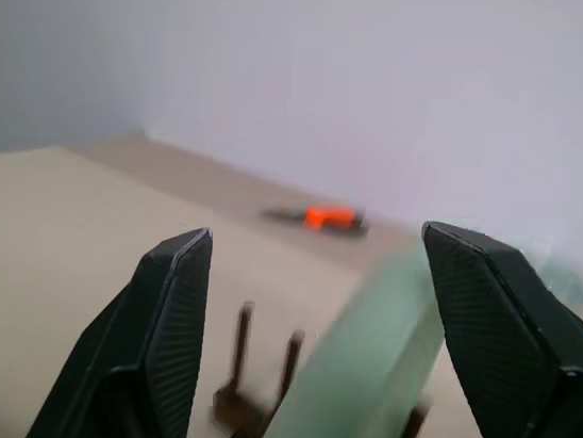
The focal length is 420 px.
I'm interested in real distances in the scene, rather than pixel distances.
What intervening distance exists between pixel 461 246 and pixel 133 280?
0.06 meters

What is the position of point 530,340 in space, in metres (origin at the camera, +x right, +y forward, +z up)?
(0.035, 0.063, -0.018)

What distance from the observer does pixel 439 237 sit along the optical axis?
0.315 ft

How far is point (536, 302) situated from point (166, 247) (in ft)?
0.22

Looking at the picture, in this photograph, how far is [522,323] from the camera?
6.5cm

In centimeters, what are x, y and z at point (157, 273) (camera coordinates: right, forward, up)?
(-2.3, 7.3, -1.0)

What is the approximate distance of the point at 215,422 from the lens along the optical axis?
27.5 centimetres

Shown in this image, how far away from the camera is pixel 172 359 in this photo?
68mm

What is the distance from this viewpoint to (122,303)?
0.07 m

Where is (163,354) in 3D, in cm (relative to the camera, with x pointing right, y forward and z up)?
(-2.0, 6.4, -2.1)

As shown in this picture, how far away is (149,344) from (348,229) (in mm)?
549

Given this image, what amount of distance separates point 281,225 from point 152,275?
510 millimetres

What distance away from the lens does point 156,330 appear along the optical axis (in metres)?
0.06

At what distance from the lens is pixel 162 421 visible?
6.4 cm

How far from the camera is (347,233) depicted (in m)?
0.59

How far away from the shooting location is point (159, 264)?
0.07 m
